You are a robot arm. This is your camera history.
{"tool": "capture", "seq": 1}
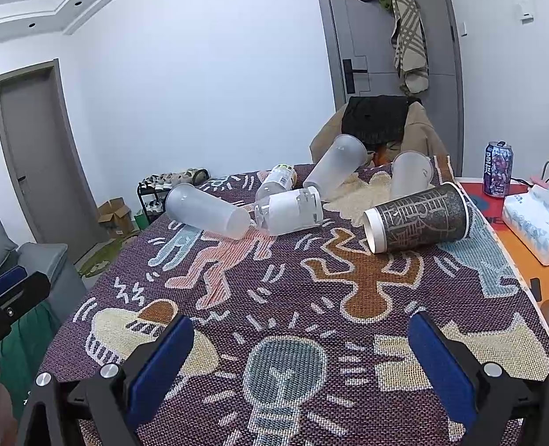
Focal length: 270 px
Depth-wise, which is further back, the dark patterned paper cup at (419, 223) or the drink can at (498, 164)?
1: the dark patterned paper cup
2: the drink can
2
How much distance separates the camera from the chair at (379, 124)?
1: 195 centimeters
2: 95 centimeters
2
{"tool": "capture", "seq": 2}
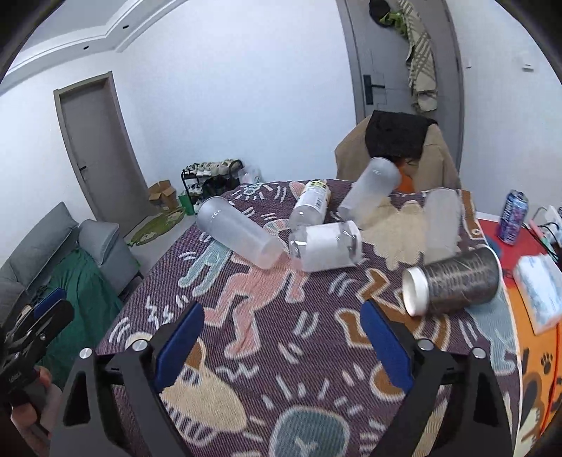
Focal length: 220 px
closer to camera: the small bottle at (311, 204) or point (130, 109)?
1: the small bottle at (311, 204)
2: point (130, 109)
1
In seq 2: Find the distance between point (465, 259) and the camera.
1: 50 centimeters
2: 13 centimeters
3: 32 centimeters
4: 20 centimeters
4
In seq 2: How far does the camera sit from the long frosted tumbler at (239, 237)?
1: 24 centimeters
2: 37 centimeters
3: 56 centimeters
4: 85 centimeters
2
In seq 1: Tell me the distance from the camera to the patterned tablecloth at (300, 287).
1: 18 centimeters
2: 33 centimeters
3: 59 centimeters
2
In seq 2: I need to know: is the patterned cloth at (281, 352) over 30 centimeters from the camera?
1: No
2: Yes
1
